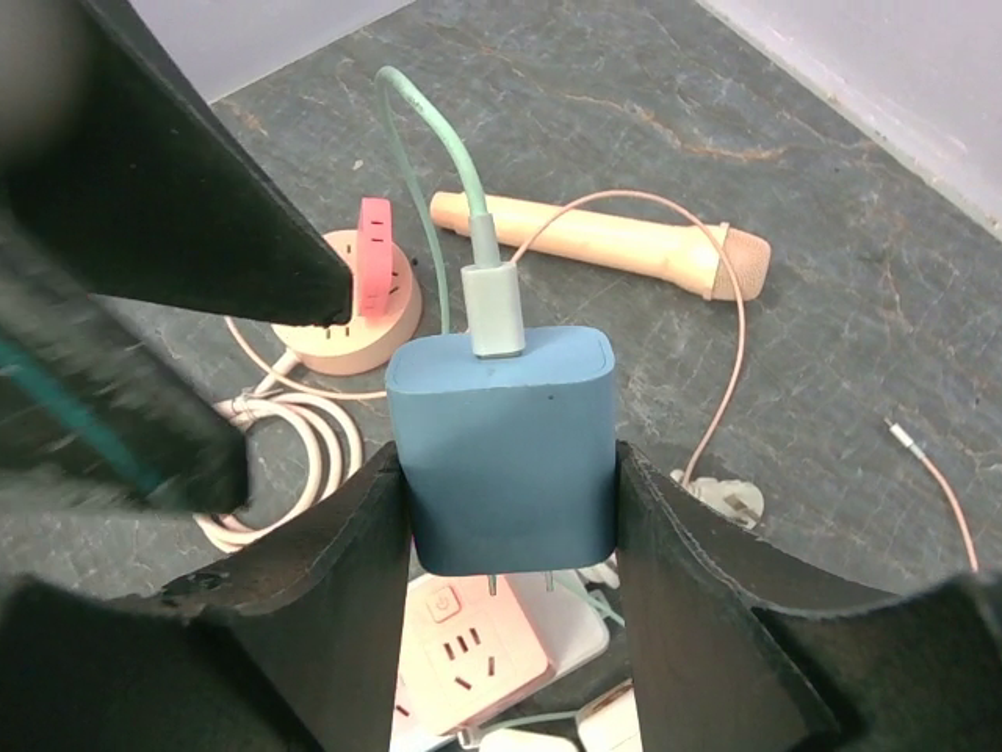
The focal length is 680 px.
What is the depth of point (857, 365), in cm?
42.5
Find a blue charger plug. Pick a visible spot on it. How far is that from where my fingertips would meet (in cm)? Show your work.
Where the fingertips would meet: pixel (515, 456), depth ≈ 14.9 cm
Blue charger plug: pixel (503, 422), depth ≈ 12.1 cm
Forward = object depth - fingertip depth = 12.1 - 14.9 = -2.8 cm
Right of the fingertips ≈ -0.2 cm
Down from the fingertips ≈ -0.9 cm
Total distance = √(forward² + right² + down²) = √((-2.8)² + (-0.2)² + (-0.9)²) = 2.9 cm
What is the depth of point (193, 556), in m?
0.414
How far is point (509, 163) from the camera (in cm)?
52.5
